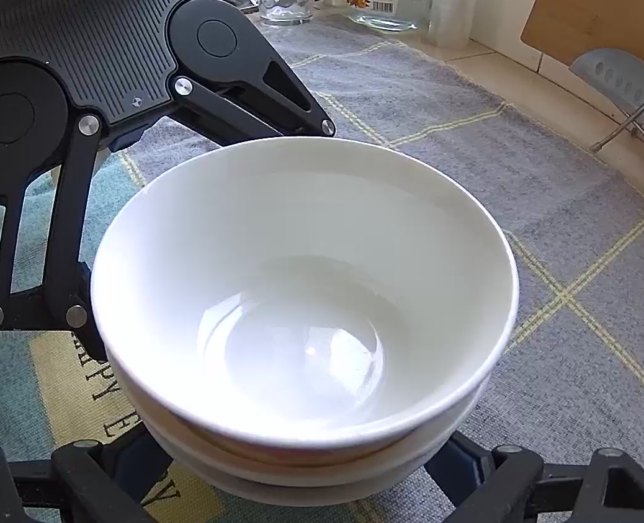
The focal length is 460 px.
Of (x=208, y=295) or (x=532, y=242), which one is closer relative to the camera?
(x=208, y=295)

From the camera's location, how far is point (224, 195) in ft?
0.458

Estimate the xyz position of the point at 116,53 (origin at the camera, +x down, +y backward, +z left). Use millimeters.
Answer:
(-76, -141, 71)

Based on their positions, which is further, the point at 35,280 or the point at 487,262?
the point at 35,280

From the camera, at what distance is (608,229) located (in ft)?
0.876

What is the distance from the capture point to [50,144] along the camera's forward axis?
127 millimetres

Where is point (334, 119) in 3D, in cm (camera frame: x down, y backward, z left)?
(-10.4, -32.8, -1.0)

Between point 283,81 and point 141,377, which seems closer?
point 141,377

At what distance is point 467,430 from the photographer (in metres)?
0.174

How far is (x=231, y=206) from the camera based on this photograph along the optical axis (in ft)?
0.463

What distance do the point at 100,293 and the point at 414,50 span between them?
43.8 centimetres

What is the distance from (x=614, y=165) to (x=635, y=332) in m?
0.175

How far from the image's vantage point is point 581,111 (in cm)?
39.0

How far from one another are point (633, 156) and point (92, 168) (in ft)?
1.359

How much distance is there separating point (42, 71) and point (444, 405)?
15.4cm

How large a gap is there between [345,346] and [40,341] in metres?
0.156

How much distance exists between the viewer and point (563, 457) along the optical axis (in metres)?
0.165

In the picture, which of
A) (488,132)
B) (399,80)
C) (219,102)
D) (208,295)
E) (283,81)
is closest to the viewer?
(208,295)

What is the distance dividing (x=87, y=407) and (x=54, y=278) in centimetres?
7.5

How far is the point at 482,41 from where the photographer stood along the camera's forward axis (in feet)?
1.586

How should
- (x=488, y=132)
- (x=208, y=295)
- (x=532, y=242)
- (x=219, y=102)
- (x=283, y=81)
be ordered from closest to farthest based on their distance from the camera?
(x=208, y=295), (x=219, y=102), (x=283, y=81), (x=532, y=242), (x=488, y=132)

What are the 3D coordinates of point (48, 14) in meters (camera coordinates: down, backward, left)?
(-0.089, -0.122, 0.092)

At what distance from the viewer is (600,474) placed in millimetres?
72
